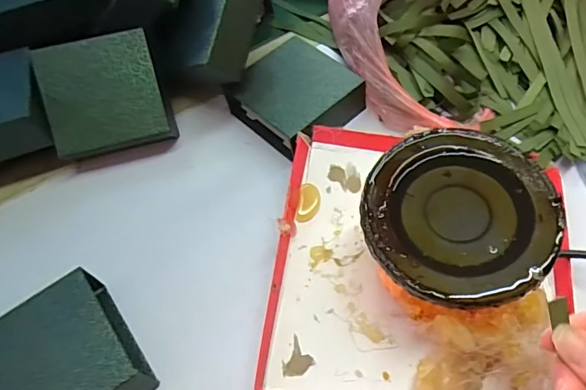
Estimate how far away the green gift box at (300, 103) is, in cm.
42.6
